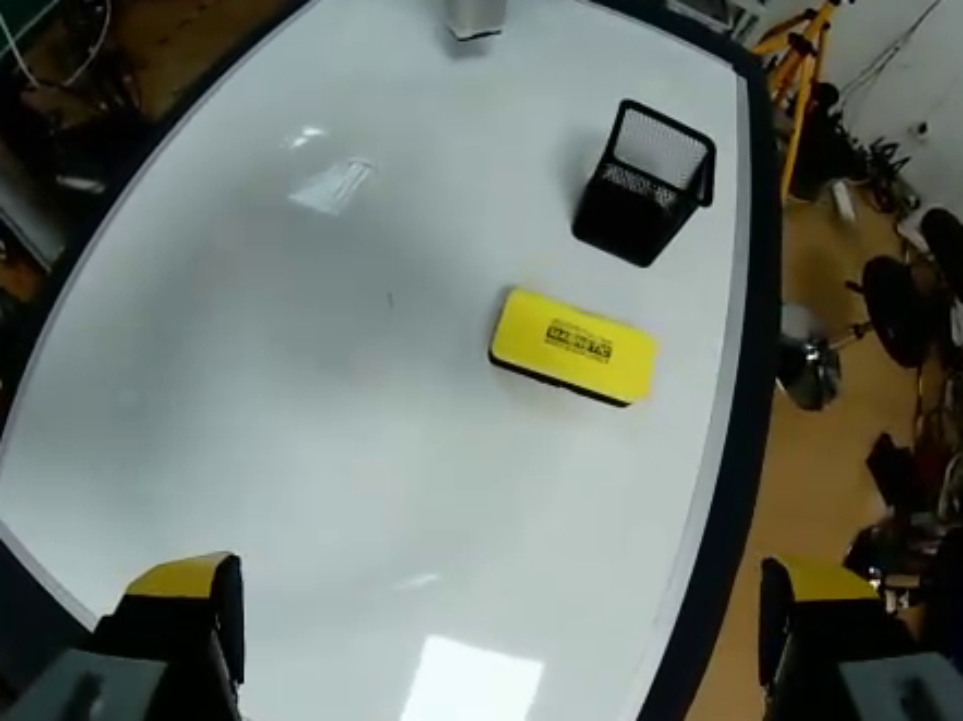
What's the real length of the yellow eraser, longest dimension (metres)?
about 0.109 m
distance camera the yellow eraser
(in metres)
about 0.299 m
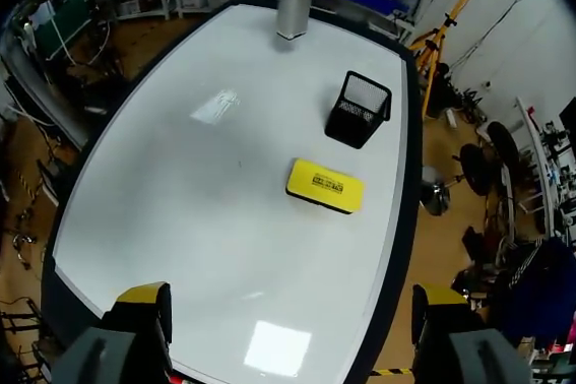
distance camera the yellow eraser
(in metres)
about 0.299 m
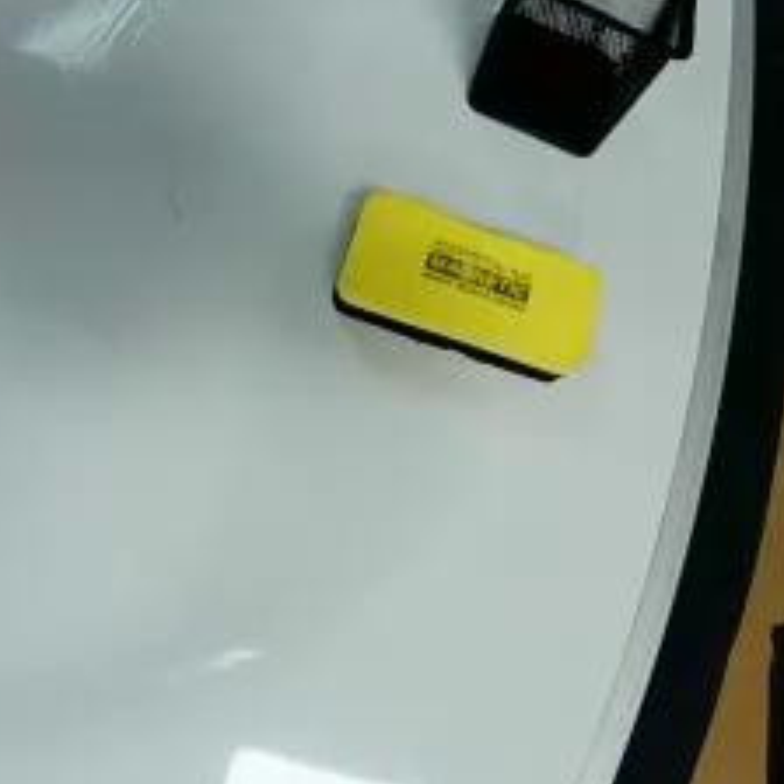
distance camera the yellow eraser at (432, 278)
(in metres)
about 0.299 m
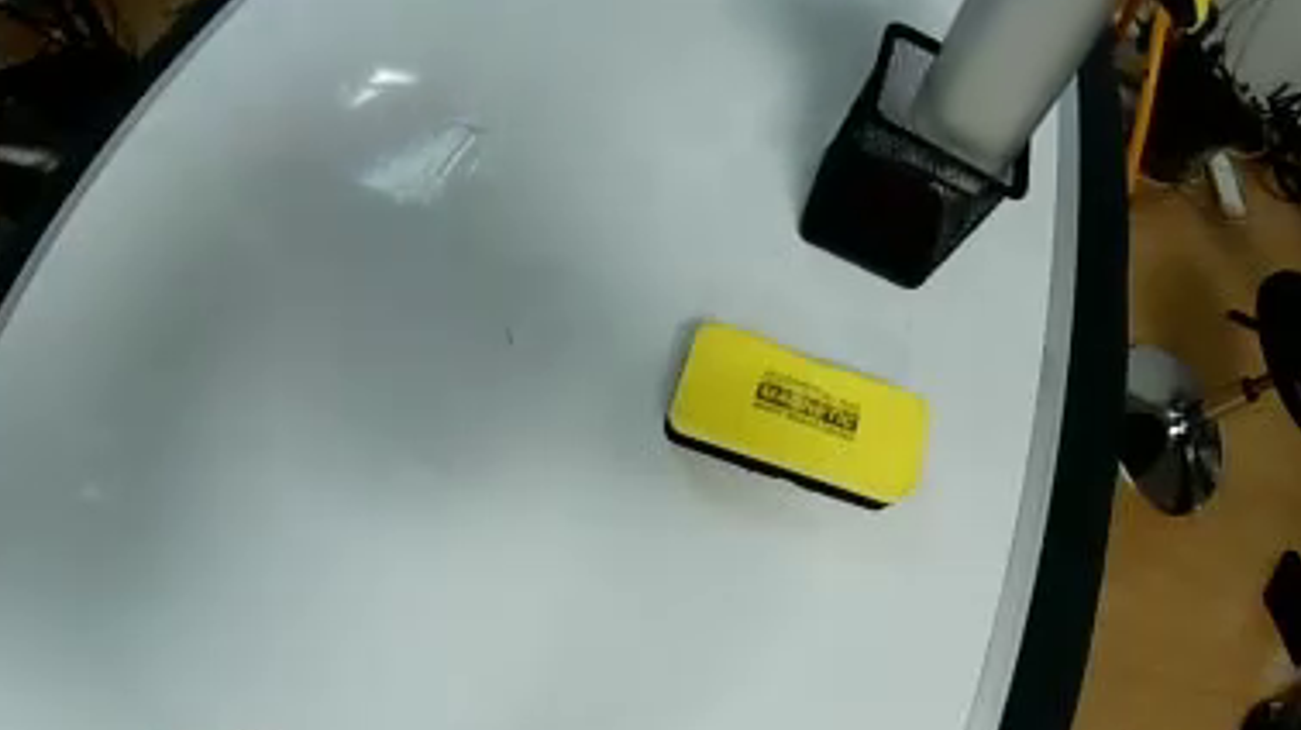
distance camera the yellow eraser
(in metres)
about 0.299 m
